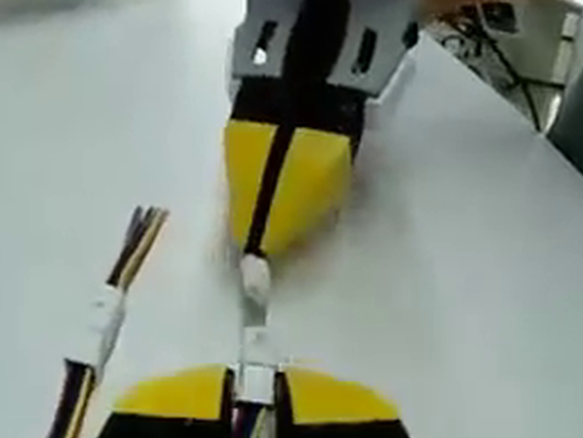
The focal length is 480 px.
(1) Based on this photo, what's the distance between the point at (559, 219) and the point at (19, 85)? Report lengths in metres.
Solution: 0.393
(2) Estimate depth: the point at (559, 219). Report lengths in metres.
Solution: 0.239
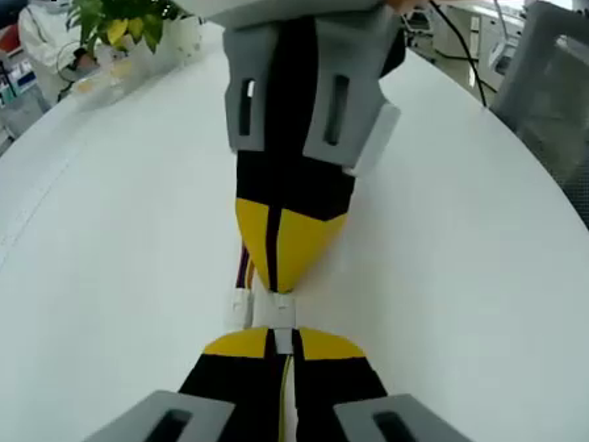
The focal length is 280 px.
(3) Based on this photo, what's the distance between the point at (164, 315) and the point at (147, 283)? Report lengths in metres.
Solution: 0.028
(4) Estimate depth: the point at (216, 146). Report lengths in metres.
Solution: 0.256
